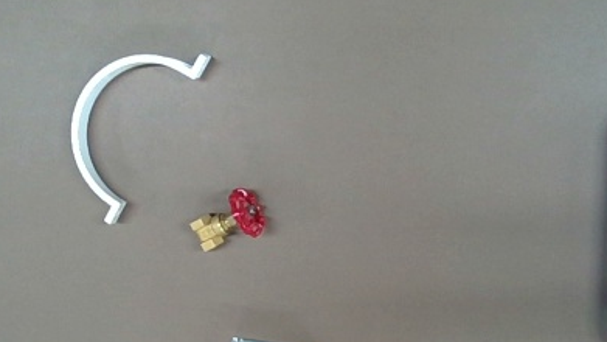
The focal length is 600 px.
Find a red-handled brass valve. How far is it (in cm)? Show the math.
Location: (244, 216)
Edge pixels: (198, 237), (262, 205)
Size in pixels = sqrt((262 - 198)**2 + (237 - 205)**2) = 72 px
Physical size ~ 7.4 cm
Distance = focal length * physical size / size in pixels = 600 * 7.4 / 72 = 61.7 cm
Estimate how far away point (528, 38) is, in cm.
59.4
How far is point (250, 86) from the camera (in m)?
0.615
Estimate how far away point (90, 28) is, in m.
0.613
